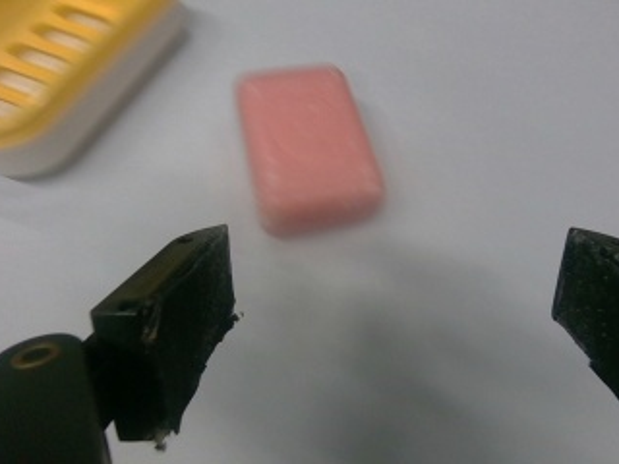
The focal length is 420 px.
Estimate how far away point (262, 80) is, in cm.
18.8
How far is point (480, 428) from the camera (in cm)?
15.6
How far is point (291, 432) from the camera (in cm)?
15.0
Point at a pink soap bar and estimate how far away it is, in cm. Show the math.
Pixel: (312, 147)
Opposite edges: (249, 159), (368, 136)
Size in pixels = √((368 − 249)² + (159 − 136)²) = 121 px
Real size ≈ 5.1 cm
Depth = focal length × real size ÷ size in pixels = 420 × 5.1 ÷ 121 = 17.7 cm
